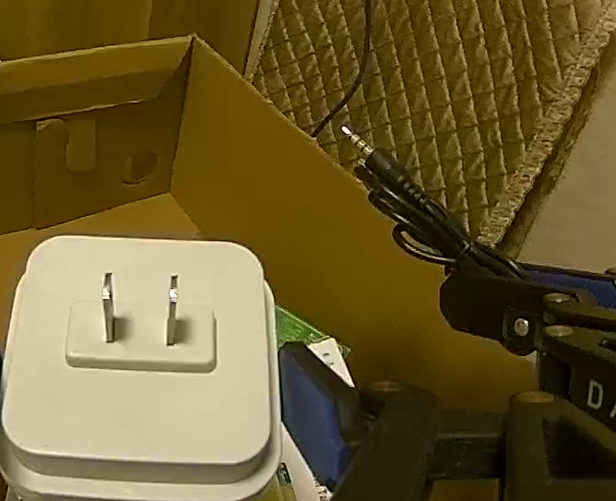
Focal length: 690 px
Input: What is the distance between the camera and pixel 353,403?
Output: 0.110 metres
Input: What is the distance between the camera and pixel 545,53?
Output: 0.644 metres
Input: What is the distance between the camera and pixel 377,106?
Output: 0.803 metres
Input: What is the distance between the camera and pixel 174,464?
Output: 0.123 metres
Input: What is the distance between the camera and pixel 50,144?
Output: 0.398 metres
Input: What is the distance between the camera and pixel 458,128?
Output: 0.739 metres
